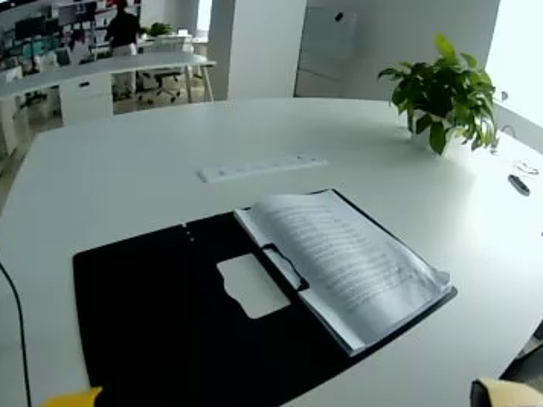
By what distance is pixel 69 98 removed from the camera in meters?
1.923

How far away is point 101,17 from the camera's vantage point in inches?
151.64

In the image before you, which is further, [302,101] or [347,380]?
[302,101]

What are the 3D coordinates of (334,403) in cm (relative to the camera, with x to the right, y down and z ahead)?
(6.2, 19.8, 27.2)

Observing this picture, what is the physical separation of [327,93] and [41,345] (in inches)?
144.55

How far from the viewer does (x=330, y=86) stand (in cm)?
346.4

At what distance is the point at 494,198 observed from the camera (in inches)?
28.53

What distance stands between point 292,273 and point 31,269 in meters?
0.400

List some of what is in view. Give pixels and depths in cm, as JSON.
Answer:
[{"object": "folder", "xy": [194, 322], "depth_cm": 34.7}]

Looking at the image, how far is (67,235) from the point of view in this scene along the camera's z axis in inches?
18.13

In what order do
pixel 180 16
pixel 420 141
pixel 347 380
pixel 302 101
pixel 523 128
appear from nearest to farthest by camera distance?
1. pixel 347 380
2. pixel 420 141
3. pixel 302 101
4. pixel 523 128
5. pixel 180 16

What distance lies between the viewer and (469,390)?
10.80 inches

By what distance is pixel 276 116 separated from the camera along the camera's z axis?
106.0cm

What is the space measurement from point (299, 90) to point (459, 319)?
3876 mm

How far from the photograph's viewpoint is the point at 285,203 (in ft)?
1.816

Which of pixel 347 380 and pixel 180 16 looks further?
pixel 180 16

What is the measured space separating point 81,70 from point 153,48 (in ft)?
7.128

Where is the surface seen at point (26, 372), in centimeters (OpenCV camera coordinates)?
(-28.7, 17.9, 24.9)
